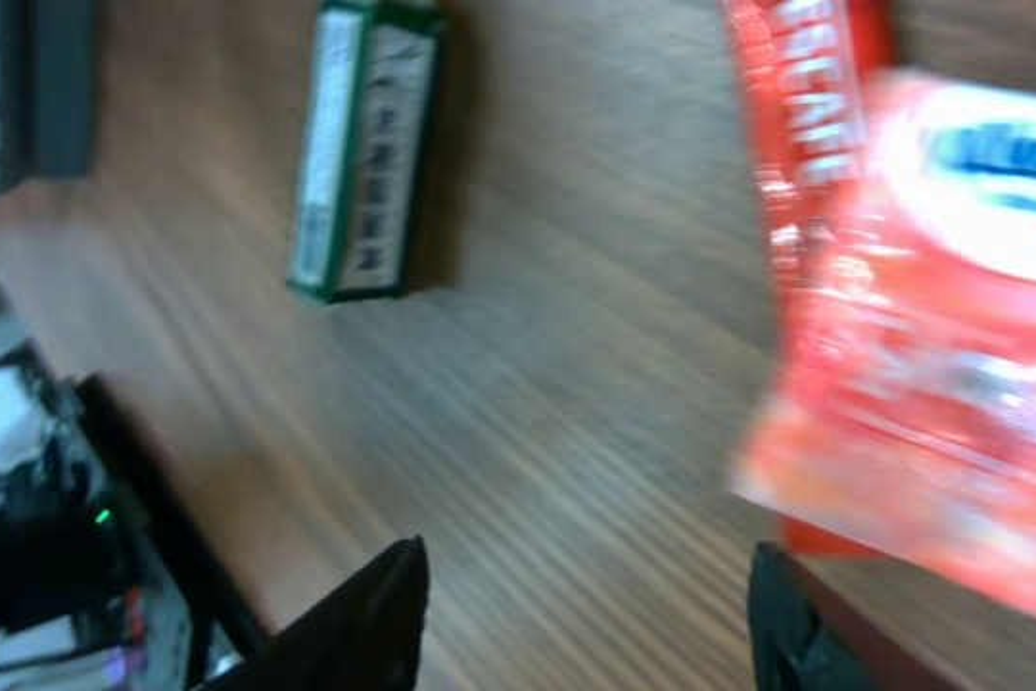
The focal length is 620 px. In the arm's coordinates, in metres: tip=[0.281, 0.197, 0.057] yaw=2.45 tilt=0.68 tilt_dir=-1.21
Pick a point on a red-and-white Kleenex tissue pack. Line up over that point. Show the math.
Red-and-white Kleenex tissue pack: at (983, 396)
Where the gripper would land: (752, 460)
Error right in the picture ≈ 0.049 m
Error up in the picture ≈ 0.027 m
Picture right, in the arm's axes = (cos(yaw), sin(yaw)) = (cos(2.45), sin(2.45)) = (-0.770, 0.638)
Picture up, in the arm's axes = (-sin(yaw), cos(yaw)) = (-0.638, -0.770)
Move = error right · picture right + error up · picture up = 0.049 · (-0.770, 0.638) + 0.027 · (-0.638, -0.770) = (-0.055, 0.010) m
New position = tip + move = (0.281, 0.197) + (-0.055, 0.010) = (0.226, 0.207) m
Length of the move = √((-0.055)² + 0.010²) = 0.056 m
Lined up before moving (within 0.02 m)? 0.056 ≥ 0.02, so no
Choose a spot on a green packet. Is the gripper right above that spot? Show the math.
Green packet: at (376, 35)
Where the gripper would land: (752, 460)
Error right in the picture ≈ -0.107 m
Error up in the picture ≈ 0.114 m
Picture right, in the arm's axes = (cos(yaw), sin(yaw)) = (cos(2.45), sin(2.45)) = (-0.770, 0.638)
Picture up, in the arm's axes = (-sin(yaw), cos(yaw)) = (-0.638, -0.770)
Move = error right · picture right + error up · picture up = -0.107 · (-0.770, 0.638) + 0.114 · (-0.638, -0.770) = (0.010, -0.156) m
New position = tip + move = (0.281, 0.197) + (0.010, -0.156) = (0.291, 0.041) m
Length of the move = √(0.010² + (-0.156)²) = 0.156 m
Lined up (within 0.02 m)? 0.156 ≥ 0.02, so no
